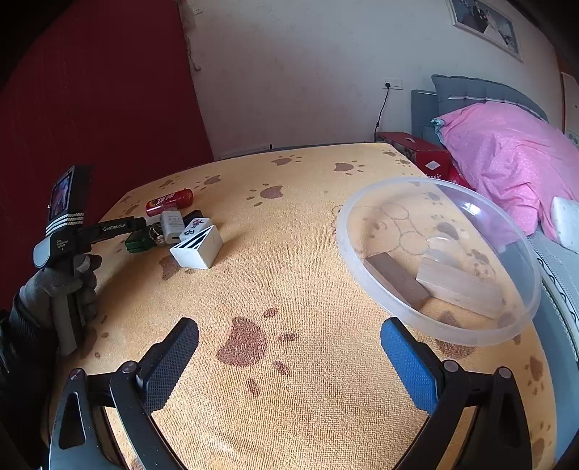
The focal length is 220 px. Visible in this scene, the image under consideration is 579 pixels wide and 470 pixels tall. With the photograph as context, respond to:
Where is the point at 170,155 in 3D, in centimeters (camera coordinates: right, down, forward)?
(-59.1, -48.9, 89.9)

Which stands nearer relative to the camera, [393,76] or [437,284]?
[437,284]

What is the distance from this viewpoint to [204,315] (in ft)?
0.608

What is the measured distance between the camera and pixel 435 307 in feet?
0.509

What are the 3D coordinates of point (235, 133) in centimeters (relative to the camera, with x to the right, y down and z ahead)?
(-40.6, -89.2, 143.0)

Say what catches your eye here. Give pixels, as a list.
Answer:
- clear plastic bowl [362, 203]

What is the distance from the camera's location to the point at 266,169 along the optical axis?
40.7 cm

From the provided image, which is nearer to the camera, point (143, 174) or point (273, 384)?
point (273, 384)

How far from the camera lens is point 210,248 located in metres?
0.231

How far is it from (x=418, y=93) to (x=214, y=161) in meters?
1.638

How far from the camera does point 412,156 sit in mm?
1006

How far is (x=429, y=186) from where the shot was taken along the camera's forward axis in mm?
254

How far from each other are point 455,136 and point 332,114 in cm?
85.5

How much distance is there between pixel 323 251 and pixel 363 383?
13.3 cm

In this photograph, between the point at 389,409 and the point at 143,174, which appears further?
the point at 143,174

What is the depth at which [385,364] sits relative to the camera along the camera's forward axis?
133mm

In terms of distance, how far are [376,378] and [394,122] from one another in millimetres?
1757

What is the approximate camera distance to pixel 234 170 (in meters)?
0.436
